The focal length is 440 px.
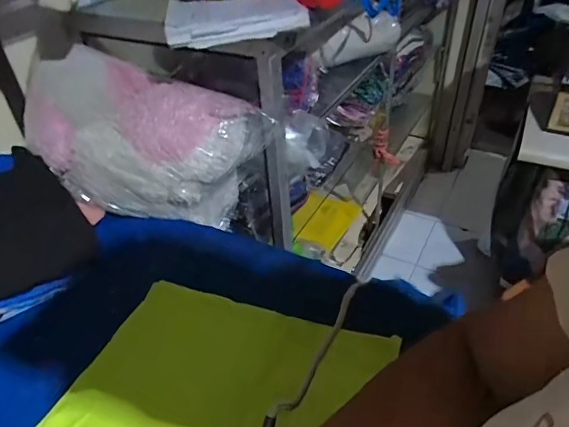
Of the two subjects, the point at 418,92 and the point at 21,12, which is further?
the point at 418,92

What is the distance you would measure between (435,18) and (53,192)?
6.137ft

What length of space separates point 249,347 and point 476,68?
185.1cm

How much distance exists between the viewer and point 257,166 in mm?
842

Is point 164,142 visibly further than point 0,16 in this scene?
No

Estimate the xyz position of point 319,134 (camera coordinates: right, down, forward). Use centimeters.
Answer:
(6.8, -15.4, 86.3)

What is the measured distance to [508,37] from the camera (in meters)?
2.213

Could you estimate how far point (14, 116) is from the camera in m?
0.817

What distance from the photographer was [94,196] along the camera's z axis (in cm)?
75.2

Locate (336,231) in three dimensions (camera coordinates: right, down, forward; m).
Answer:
(0.170, 0.060, 1.443)

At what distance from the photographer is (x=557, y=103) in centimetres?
116.1

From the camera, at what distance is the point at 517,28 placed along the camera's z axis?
2178mm

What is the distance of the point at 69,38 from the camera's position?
860 millimetres

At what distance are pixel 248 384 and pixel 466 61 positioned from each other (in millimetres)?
1744

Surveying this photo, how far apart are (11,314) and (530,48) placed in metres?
2.670

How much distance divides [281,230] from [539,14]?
6.927ft

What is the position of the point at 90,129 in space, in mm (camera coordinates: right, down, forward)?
(-313, -136, 712)

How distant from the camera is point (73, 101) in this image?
0.743 meters

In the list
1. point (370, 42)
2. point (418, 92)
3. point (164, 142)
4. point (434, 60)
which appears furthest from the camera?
point (418, 92)

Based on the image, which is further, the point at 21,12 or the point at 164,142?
the point at 21,12

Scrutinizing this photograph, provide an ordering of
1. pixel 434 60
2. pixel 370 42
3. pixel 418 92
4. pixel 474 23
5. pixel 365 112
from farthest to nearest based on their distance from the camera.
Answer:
pixel 418 92 → pixel 434 60 → pixel 474 23 → pixel 365 112 → pixel 370 42

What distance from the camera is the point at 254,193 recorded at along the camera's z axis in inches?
36.48

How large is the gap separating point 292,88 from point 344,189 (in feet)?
2.068
